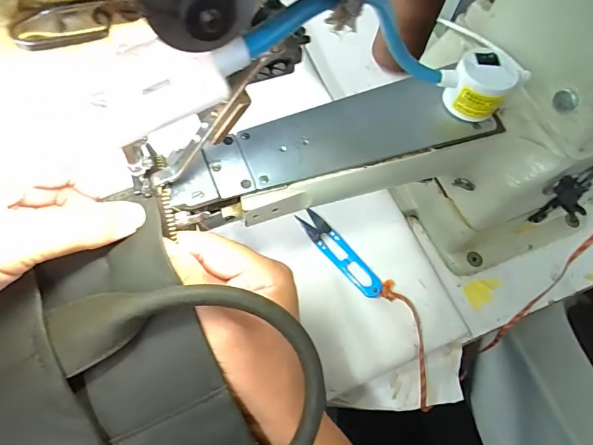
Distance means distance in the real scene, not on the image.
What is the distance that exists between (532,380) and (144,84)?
0.640m

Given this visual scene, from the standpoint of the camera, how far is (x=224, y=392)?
0.201m

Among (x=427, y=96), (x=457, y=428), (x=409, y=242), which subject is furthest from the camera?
(x=457, y=428)

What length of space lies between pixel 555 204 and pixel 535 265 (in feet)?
0.276

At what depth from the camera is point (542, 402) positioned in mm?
556

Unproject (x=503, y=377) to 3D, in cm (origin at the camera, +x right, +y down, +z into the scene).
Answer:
(31.7, 23.8, 62.2)

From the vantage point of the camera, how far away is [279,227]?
37.4 cm

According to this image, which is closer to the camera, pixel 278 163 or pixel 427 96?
pixel 278 163

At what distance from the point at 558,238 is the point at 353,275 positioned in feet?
0.737

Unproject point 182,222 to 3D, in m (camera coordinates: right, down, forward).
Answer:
(-0.065, 0.000, 0.233)

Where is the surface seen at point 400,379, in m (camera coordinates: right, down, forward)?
(0.090, 0.136, 0.350)

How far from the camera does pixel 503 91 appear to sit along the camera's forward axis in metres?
0.249

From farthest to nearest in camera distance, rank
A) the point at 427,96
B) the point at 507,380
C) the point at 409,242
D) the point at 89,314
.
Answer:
1. the point at 507,380
2. the point at 409,242
3. the point at 427,96
4. the point at 89,314

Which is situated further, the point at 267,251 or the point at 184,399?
the point at 267,251

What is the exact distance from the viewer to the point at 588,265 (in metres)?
0.399

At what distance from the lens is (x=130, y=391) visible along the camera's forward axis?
200 mm

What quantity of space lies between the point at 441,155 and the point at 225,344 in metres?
0.180

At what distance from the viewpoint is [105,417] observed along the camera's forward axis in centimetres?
19.9

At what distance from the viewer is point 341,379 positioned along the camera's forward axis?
0.324m

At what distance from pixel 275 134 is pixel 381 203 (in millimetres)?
170

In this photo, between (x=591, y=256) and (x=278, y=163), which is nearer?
(x=278, y=163)

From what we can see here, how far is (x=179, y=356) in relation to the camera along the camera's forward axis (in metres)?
0.202

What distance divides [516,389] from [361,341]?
407mm
